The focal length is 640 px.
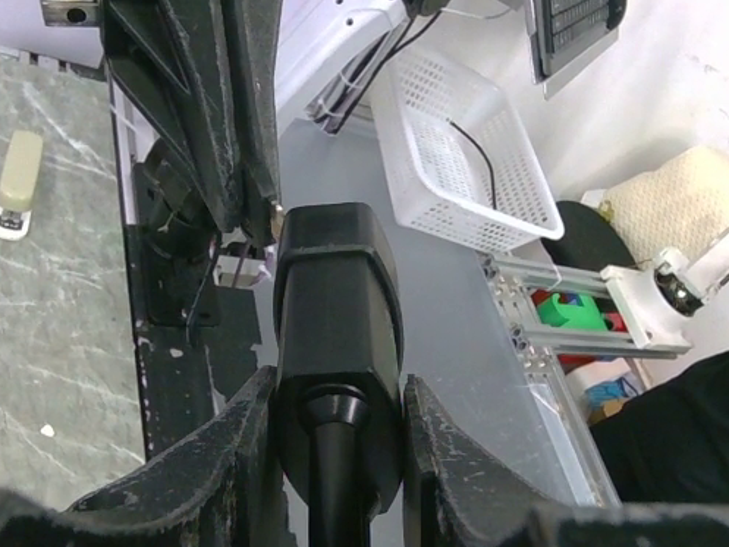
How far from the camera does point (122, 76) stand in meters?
0.210

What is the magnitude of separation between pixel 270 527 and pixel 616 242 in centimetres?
168.2

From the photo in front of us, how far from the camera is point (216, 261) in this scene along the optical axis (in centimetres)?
64.7

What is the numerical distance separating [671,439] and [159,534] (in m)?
1.035

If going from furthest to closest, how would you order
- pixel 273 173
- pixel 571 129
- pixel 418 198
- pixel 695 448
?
pixel 571 129, pixel 695 448, pixel 418 198, pixel 273 173

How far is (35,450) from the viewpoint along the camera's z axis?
0.478m

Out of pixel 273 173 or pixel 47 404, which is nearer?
pixel 273 173

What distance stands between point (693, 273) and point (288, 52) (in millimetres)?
756

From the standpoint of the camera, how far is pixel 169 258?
2.057 ft

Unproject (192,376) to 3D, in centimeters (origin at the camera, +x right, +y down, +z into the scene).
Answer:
(-15.8, 9.5, 58.2)

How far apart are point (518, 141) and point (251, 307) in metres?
0.572

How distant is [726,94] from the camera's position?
1624mm

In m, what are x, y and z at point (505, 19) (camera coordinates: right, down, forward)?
(0.236, -0.423, 1.075)

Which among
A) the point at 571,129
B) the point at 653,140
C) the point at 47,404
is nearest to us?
the point at 47,404

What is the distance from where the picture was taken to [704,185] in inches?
60.58

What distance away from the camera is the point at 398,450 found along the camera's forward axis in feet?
0.390

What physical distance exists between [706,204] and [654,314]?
0.668 m

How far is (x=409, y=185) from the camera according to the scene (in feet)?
2.767

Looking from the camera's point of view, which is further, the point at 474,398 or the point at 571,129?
the point at 571,129

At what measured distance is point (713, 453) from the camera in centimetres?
88.9

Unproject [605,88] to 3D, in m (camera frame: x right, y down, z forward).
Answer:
(0.539, -0.413, 1.428)

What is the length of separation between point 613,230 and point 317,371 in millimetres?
1703

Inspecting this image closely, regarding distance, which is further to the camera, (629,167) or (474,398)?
(629,167)
